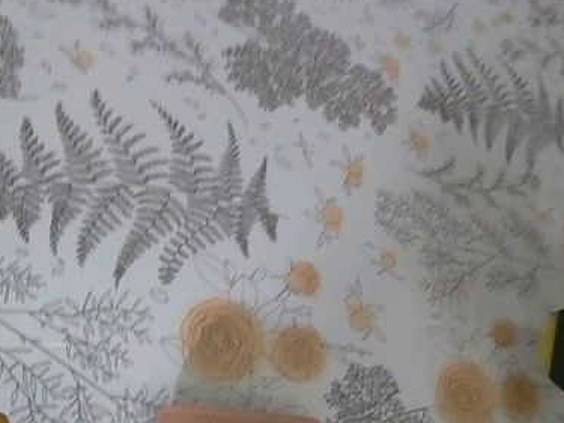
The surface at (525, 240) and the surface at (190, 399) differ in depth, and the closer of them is the surface at (190, 399).
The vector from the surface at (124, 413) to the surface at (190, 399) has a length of three centimetres.
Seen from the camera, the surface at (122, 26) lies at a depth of thirty-three centimetres.
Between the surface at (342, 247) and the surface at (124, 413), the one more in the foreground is the surface at (124, 413).
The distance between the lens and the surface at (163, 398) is twenty-six centimetres.
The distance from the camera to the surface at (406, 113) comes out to thirty-nine centimetres.
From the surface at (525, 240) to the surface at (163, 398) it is twenty-seven centimetres.
